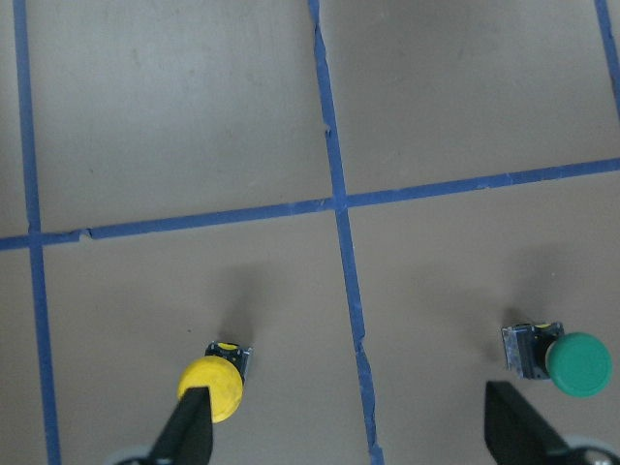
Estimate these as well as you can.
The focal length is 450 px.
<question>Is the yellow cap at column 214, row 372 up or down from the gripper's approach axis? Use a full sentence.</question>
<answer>In the tool frame, pointing straight at the yellow cap at column 214, row 372 requires the gripper to move down.</answer>
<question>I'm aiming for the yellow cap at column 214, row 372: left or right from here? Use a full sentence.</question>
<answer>To line up with the yellow cap at column 214, row 372, the gripper must shift left.</answer>
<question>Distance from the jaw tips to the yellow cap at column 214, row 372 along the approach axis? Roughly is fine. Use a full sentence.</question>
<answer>The forward offset of the yellow cap at column 214, row 372 from the gripper's fingertips along the tool axis is 11 centimetres.</answer>
